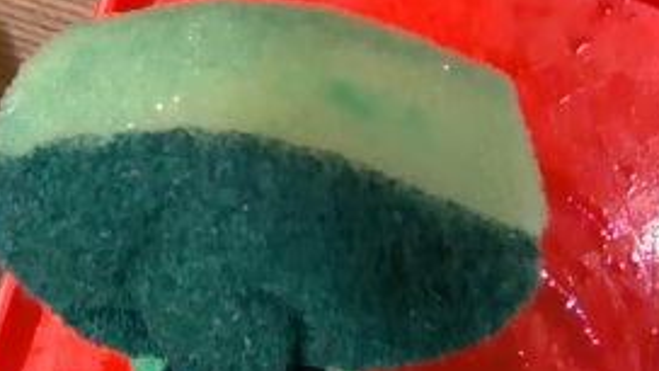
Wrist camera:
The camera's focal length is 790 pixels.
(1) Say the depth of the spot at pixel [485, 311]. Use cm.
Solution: 8.4
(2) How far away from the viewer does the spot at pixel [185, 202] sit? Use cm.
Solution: 7.6
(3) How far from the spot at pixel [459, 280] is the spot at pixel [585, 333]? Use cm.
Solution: 20.4
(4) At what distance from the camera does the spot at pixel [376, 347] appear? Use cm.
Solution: 8.5
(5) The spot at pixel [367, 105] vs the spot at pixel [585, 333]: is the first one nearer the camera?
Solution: Yep
